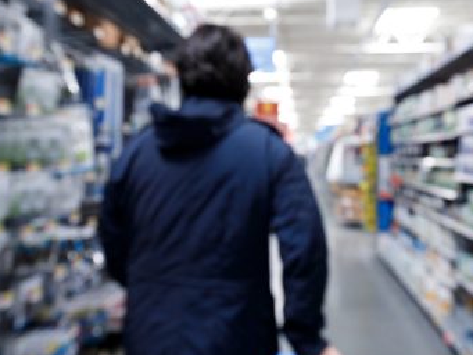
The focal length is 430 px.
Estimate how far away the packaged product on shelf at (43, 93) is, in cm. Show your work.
Endpoints: (17, 91), (64, 91)
True size ≈ 22.5 cm
Apparent size = 64 - 17 = 47 px
Depth = focal length × true size / apparent size = 430 × 22.5 / 47 = 205.9 cm
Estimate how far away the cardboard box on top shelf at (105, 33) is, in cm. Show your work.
Endpoints: (93, 25), (121, 43)
True size ≈ 20.9 cm
Apparent size = √((121 - 93)² + (43 - 25)²) = 33 px
Depth = focal length × true size / apparent size = 430 × 20.9 / 33 = 272.3 cm
